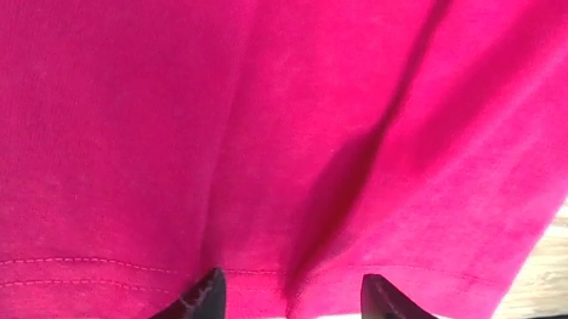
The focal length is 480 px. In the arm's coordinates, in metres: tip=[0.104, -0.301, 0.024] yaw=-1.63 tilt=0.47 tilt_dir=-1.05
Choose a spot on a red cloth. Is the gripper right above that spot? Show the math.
Red cloth: at (301, 114)
Going straight down, the gripper lands at: (282, 262)
Offset right in the picture ≈ 0.007 m
Offset up in the picture ≈ 0.051 m
Picture right, in the arm's axes = (cos(yaw), sin(yaw)) = (cos(-1.63), sin(-1.63)) = (-0.059, -0.998)
Picture up, in the arm's axes = (-sin(yaw), cos(yaw)) = (0.998, -0.059)
Move = offset right × picture right + offset up × picture up = 0.007 × (-0.059, -0.998) + 0.051 × (0.998, -0.059) = (0.050, -0.010) m
Target = tip + move = (0.104, -0.301) + (0.050, -0.010) = (0.154, -0.311) m
Length of the move = √(0.050² + (-0.010)²) = 0.051 m
Lined up (within 0.02 m)? 0.051 ≥ 0.02, so no
